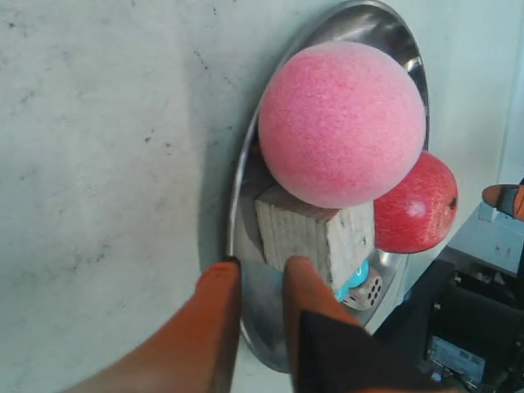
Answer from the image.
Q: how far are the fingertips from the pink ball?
7.5 cm
